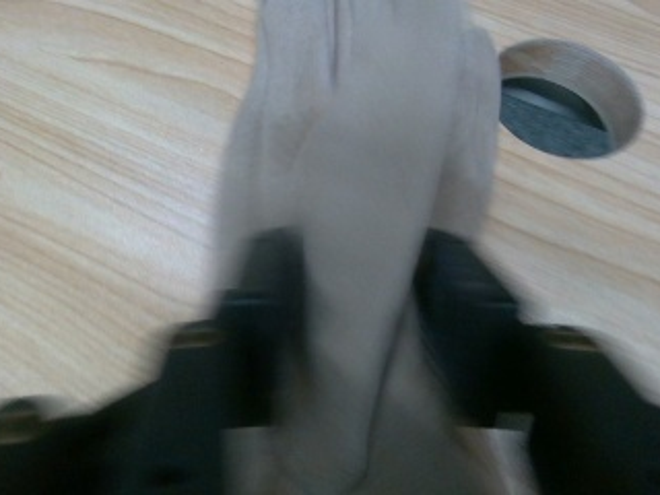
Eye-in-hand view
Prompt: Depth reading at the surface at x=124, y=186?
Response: 12.5 cm.

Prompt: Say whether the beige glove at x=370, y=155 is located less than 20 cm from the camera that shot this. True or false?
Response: True.

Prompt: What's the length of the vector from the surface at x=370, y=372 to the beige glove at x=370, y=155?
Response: 4.5 cm.

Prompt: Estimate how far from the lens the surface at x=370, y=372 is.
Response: 8.2 cm.

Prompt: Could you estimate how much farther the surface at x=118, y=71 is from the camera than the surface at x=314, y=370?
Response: 6.0 cm.

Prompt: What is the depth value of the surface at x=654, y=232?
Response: 12.8 cm.

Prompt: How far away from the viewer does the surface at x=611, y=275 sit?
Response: 12.1 cm.

